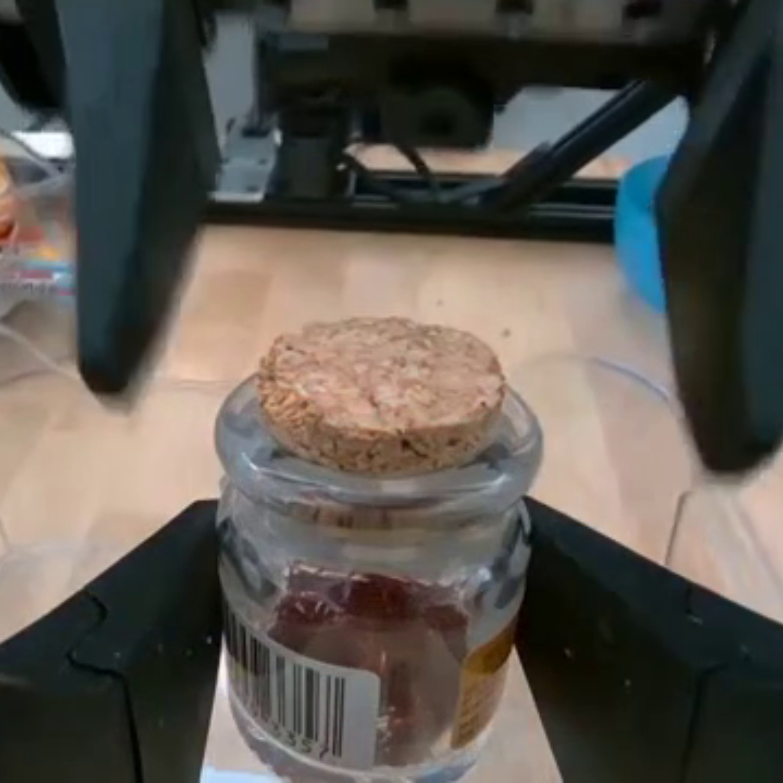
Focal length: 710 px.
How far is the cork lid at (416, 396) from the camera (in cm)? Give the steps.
True size ≈ 2.7 cm
Edges: (259, 396), (505, 396)
Apparent size = 505 - 259 = 246 px
Distance from the camera = focal length * true size / apparent size = 710 * 2.7 / 246 = 7.8 cm
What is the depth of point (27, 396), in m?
0.373
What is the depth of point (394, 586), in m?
0.075
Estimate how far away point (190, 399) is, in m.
0.370
